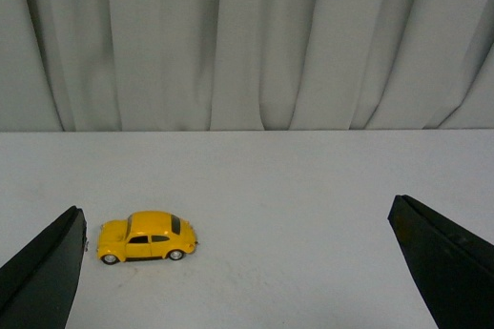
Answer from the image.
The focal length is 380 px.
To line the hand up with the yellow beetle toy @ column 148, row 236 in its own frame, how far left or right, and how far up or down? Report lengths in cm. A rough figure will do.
Left by 5 centimeters / down by 21 centimeters.
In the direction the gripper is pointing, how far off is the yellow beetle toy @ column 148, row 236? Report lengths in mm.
189 millimeters.
